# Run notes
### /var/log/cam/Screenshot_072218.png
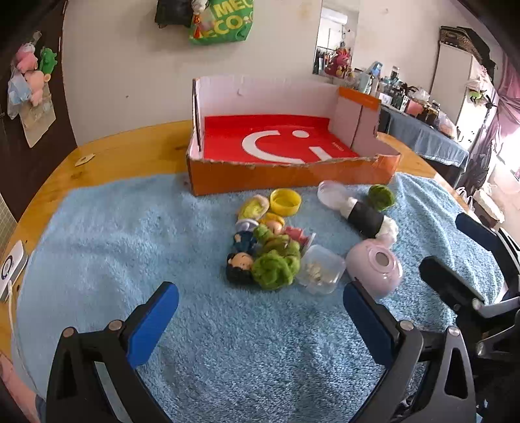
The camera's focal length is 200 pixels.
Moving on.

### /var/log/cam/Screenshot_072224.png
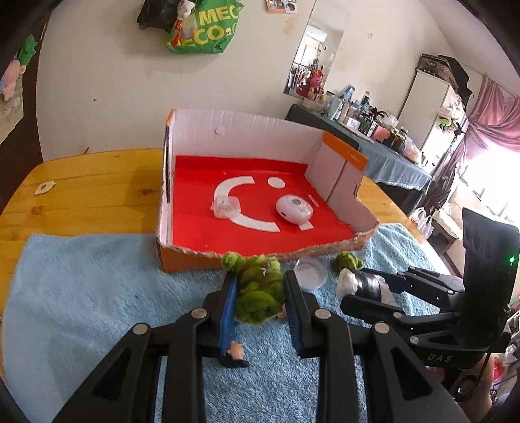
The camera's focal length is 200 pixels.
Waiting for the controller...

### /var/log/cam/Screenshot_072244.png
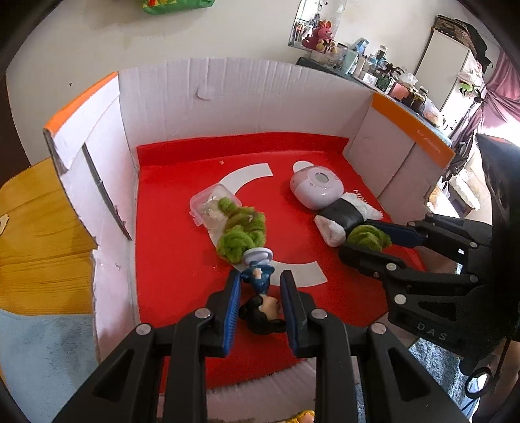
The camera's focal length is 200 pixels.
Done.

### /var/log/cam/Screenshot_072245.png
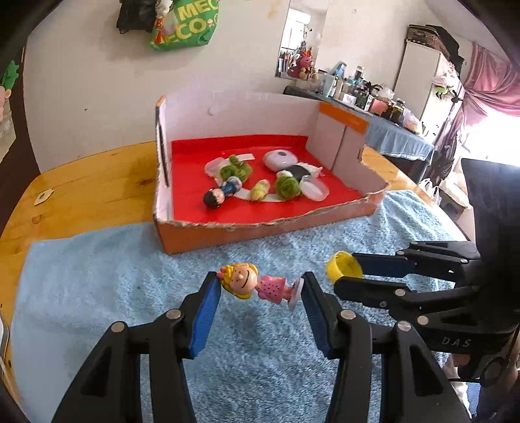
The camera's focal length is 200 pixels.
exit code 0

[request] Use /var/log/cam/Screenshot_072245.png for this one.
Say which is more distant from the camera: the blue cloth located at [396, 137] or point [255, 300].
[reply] The blue cloth located at [396, 137]
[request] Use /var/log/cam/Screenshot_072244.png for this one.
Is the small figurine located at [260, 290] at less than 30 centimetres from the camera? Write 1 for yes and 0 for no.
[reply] 1
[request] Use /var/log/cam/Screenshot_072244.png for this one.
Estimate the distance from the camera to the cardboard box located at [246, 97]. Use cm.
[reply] Roughly 16.0 centimetres
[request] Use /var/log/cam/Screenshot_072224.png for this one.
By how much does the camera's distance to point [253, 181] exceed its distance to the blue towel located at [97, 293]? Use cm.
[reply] Roughly 20.6 centimetres
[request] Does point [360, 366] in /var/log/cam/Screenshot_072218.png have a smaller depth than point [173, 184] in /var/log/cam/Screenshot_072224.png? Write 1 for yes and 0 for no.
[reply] 1
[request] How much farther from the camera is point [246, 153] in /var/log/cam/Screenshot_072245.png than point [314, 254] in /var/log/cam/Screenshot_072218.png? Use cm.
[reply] 16.5 centimetres
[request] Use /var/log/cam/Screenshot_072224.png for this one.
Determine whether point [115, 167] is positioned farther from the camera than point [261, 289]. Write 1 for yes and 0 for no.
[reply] 1
